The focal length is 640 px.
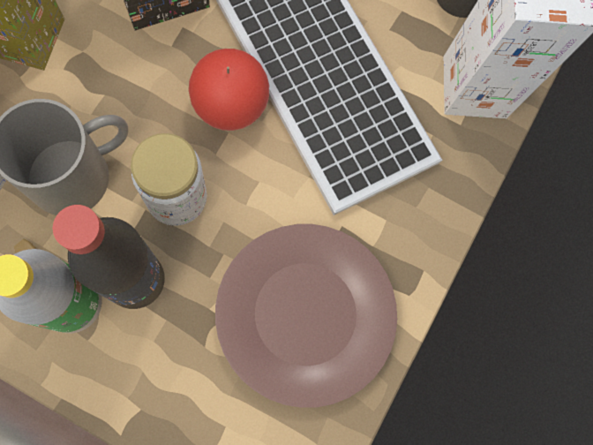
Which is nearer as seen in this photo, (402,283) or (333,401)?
(333,401)

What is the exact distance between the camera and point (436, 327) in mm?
1462

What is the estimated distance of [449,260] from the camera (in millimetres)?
671

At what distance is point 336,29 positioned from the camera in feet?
2.314

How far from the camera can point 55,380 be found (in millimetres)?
613

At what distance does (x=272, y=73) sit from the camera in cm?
68.7

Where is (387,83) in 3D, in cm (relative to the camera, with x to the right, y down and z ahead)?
(9.8, -15.0, 69.5)

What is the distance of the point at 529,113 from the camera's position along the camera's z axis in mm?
718

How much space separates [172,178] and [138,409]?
0.750 ft

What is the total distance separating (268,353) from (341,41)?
1.126ft

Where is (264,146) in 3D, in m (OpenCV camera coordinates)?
(-0.034, -0.082, 0.685)

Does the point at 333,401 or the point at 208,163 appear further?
the point at 208,163

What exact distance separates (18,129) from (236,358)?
11.75 inches

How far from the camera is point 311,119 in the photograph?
2.225 ft

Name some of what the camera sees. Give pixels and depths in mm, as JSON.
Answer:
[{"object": "bottle", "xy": [41, 291], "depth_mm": 487}, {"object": "box", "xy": [511, 52], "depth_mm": 574}, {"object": "keyboard", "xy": [334, 95], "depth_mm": 687}, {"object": "jar", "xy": [168, 178], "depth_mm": 556}]

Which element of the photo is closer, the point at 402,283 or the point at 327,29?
the point at 402,283

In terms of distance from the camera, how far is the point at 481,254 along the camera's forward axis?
1510 millimetres

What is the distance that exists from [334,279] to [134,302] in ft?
0.652
